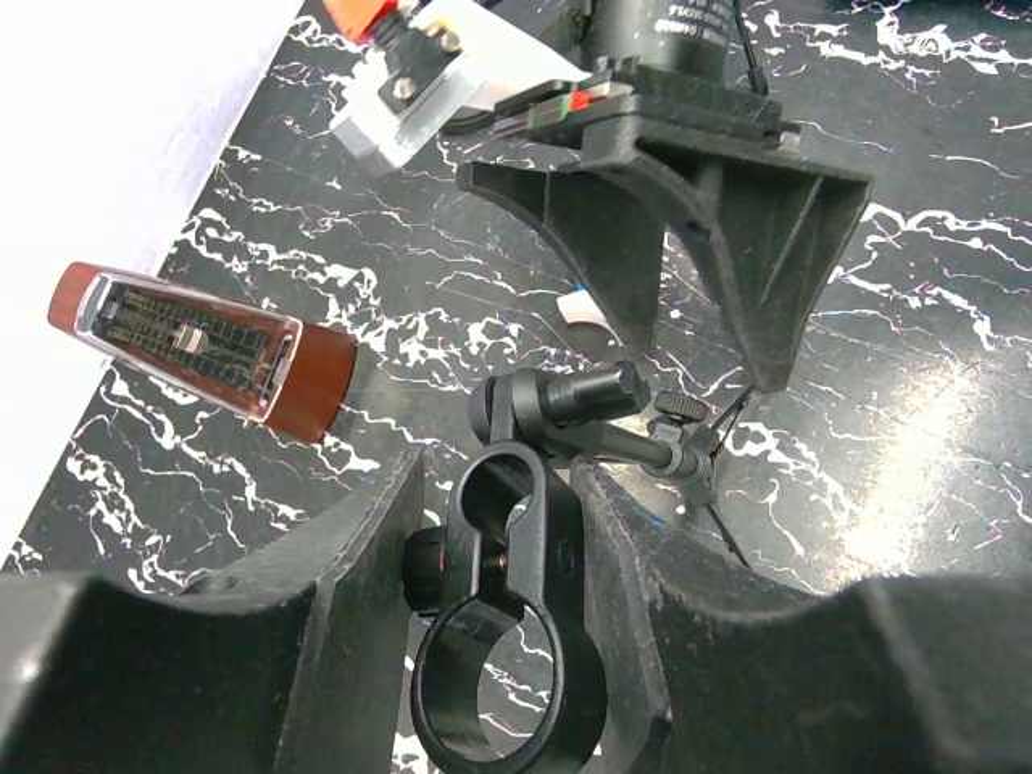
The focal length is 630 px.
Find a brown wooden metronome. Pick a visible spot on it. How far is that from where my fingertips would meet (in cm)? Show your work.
Where the fingertips would meet: at (496, 469), depth ≈ 14.9 cm
Brown wooden metronome: at (278, 370), depth ≈ 44.8 cm
Forward = object depth - fingertip depth = 44.8 - 14.9 = 29.9 cm
Right of the fingertips ≈ -15.9 cm
Down from the fingertips ≈ -3.4 cm
Straight-line distance = sqrt(forward^2 + right^2 + down^2) = sqrt(29.9^2 + (-15.9)^2 + (-3.4)^2) = 34.0 cm
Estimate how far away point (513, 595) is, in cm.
11.7
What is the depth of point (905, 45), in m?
0.439
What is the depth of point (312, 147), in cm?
56.3
